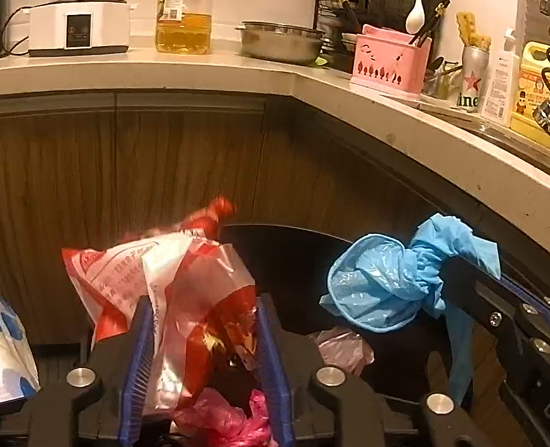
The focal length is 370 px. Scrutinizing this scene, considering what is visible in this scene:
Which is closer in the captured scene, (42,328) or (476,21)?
(42,328)

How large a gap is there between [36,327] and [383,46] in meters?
1.018

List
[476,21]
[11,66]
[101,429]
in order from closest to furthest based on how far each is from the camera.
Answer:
[101,429] → [11,66] → [476,21]

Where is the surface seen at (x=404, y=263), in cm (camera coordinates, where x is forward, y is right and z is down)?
(14.2, 5.3, 1.6)

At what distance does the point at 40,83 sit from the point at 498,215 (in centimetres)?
69.3

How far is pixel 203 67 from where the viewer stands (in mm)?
616

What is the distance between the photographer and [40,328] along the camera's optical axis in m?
0.752

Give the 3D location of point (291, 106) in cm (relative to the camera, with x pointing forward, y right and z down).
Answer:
(73.3, 3.9, -23.7)

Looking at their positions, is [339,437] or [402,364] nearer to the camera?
[339,437]

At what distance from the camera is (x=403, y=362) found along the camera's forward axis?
9.86 inches

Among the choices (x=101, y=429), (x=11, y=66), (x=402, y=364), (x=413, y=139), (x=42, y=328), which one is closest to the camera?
(x=101, y=429)

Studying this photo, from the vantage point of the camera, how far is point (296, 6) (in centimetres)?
115.2

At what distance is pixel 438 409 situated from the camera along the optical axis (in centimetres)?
7.3

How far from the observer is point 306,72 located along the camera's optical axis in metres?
0.729

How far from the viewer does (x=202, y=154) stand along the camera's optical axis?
713mm

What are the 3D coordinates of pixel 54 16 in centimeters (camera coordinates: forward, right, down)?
(63.4, -48.1, -48.0)

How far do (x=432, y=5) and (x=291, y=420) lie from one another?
3.796ft

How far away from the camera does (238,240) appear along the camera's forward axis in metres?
0.280

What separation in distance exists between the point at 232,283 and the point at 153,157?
60.2 cm

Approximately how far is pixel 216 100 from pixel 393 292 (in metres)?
0.614

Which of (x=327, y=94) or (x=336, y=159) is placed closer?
(x=327, y=94)

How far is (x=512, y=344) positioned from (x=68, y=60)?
29.43 inches

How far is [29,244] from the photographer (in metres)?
0.646
